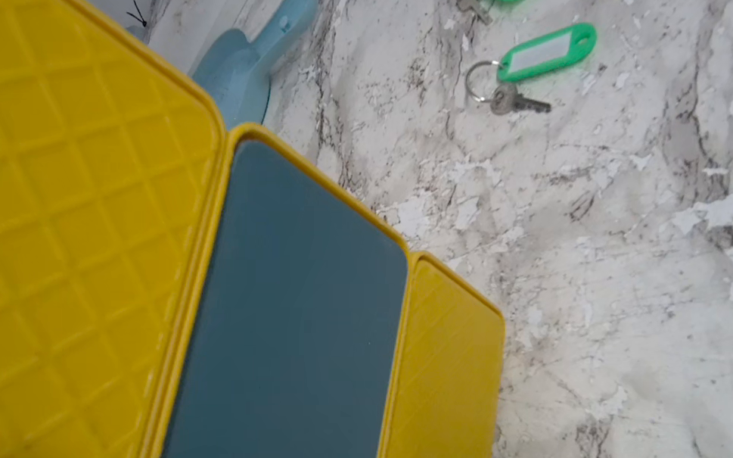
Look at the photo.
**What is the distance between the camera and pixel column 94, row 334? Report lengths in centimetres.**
8.8 centimetres from the camera.

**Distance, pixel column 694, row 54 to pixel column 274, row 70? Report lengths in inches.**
Approximately 11.9 inches.

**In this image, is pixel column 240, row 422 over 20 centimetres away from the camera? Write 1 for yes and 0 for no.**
0

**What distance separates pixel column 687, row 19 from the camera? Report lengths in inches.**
It's 9.0 inches away.

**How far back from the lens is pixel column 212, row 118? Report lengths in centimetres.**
Around 11.1 centimetres.

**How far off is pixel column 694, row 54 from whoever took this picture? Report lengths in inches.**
The camera is 8.6 inches from pixel column 694, row 54.

